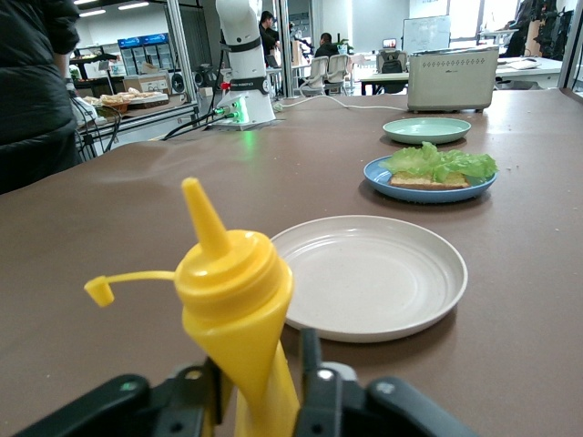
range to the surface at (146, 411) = 11 cm
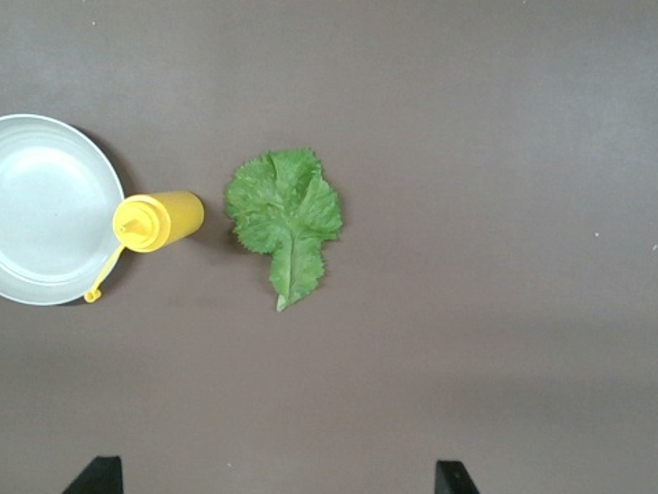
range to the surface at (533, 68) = 55 cm
